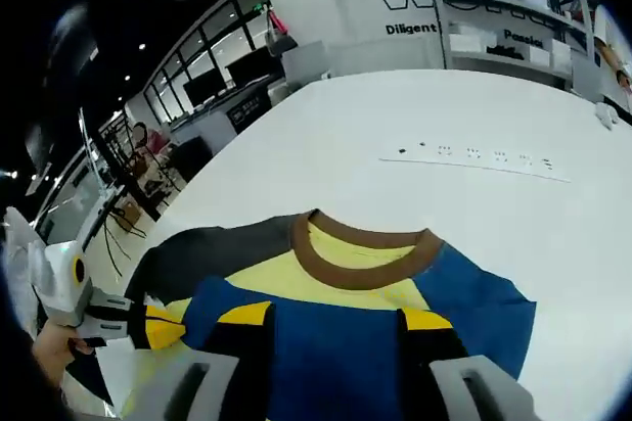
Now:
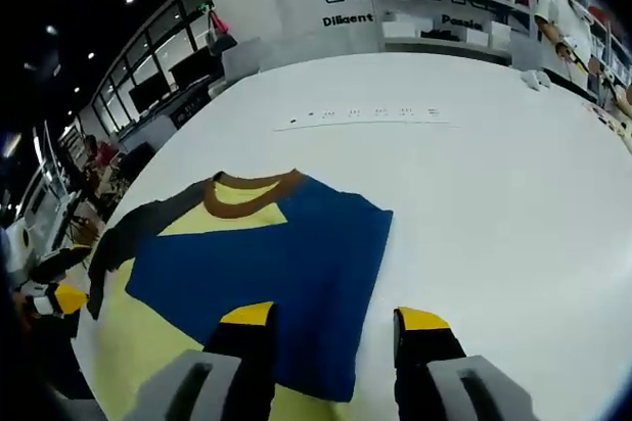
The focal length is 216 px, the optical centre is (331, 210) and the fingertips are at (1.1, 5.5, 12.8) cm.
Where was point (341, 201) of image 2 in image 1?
[491, 287]
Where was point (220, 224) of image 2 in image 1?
[324, 293]
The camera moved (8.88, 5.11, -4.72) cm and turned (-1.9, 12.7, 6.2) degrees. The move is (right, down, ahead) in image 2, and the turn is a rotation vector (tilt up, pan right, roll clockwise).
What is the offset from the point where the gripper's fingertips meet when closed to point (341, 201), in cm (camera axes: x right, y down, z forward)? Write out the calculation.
Match in image 1: (491, 287)
Lens distortion: too large to triangulate
Depth by eye ≈ 20.0 cm
Right of the camera = (x - centre x) * depth / focal length = (341 - 331) * 20.0 / 216 = 0.9 cm
Down from the camera = (y - centre y) * depth / focal length = (201 - 210) * 20.0 / 216 = -0.8 cm
Offset = (right, down, depth) - fingertips = (0.9, -0.8, 20.0) - (1.1, 5.5, 12.8) = (-0.2, -6.3, 7.2) cm
Is that point where the fingertips would close? no
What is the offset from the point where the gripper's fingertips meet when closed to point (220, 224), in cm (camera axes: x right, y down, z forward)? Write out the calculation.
Match in image 1: (324, 293)
Lens distortion: too large to triangulate
Depth by eye ≈ 21.4 cm
Right of the camera ≈ -12.2 cm
Down from the camera ≈ 1.5 cm
Offset = (right, down, depth) - fingertips = (-12.2, 1.5, 21.4) - (1.1, 5.5, 12.8) = (-13.3, -4.0, 8.6) cm
Is that point where the fingertips would close? no
